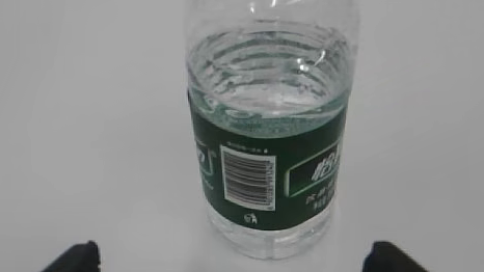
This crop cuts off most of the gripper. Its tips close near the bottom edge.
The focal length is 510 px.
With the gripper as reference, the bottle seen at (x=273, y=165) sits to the right.
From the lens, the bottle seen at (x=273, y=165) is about 7 in away.
